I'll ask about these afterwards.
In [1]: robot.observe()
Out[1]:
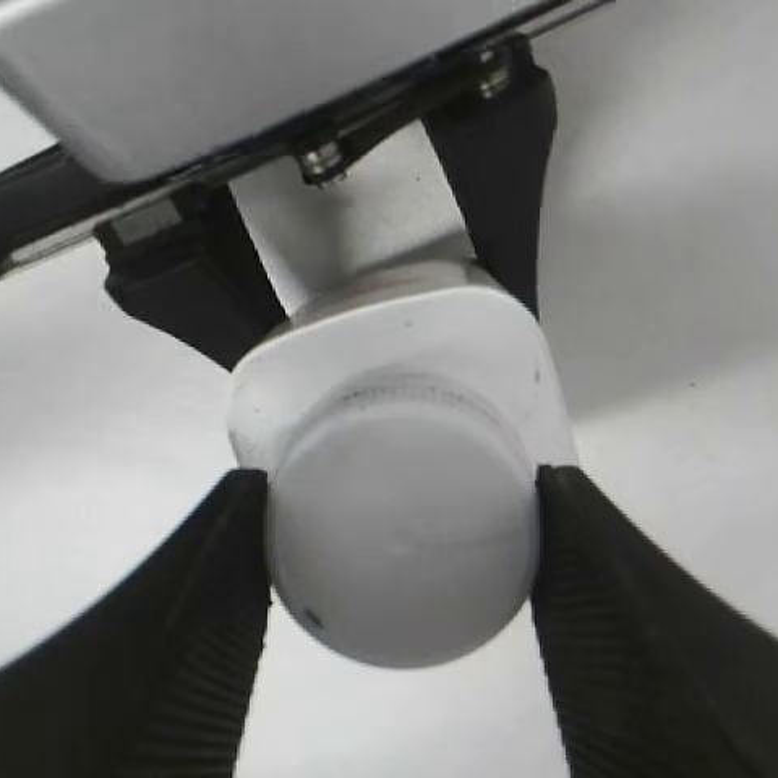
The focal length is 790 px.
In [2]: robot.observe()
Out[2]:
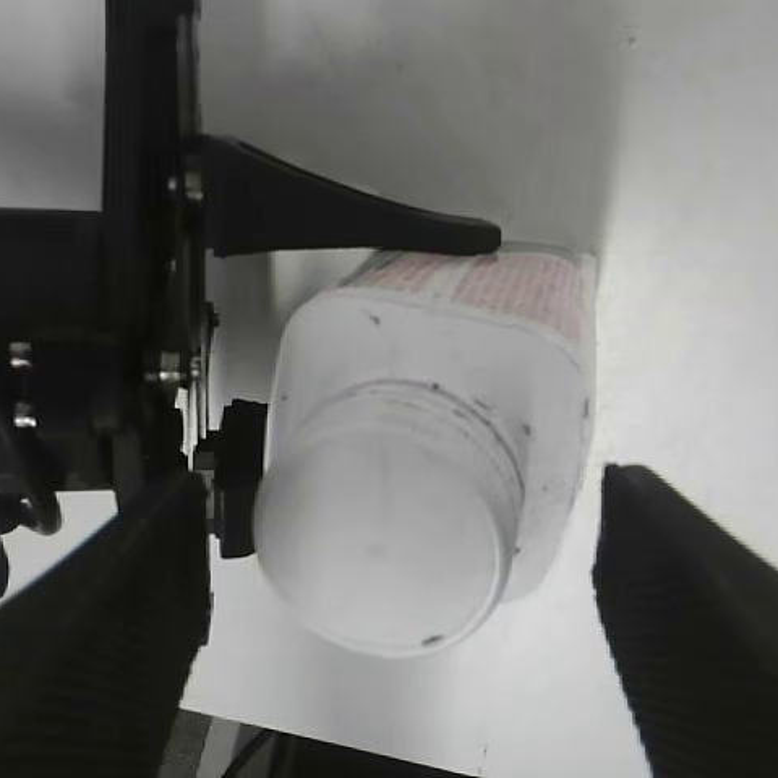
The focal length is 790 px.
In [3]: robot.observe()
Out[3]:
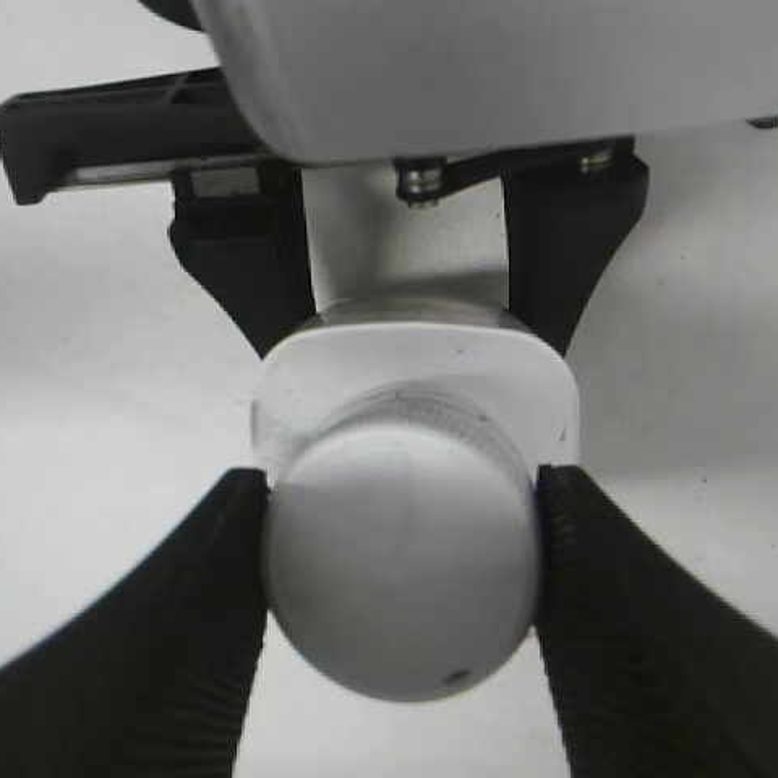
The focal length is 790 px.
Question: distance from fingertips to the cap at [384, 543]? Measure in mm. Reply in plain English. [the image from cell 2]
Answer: Straight-line range from the fingertips to the cap at [384, 543]: 16 millimeters.

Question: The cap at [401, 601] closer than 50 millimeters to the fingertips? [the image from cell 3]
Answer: yes

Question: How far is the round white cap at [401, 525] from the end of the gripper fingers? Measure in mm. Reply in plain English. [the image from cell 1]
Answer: Straight-line range from the fingertips to the round white cap at [401, 525]: 17 millimeters.

